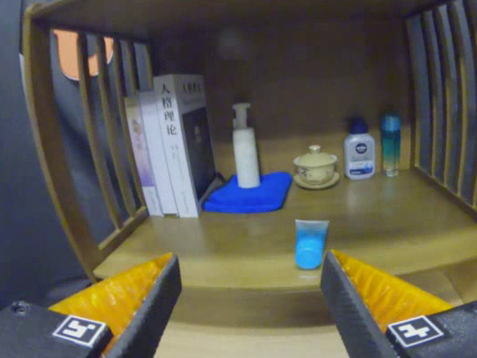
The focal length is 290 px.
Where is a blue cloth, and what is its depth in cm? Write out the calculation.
Location: (262, 199)
Endpoints: (210, 196), (287, 191)
Size in the image = √((287 - 210)² + (196 - 191)²) = 77 px
Physical size ≈ 13.4 cm
Distance from the camera = focal length · physical size / size in the image = 290 · 13.4 / 77 = 50.5 cm
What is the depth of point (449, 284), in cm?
30.8
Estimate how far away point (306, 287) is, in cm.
26.6
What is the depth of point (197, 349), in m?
0.276
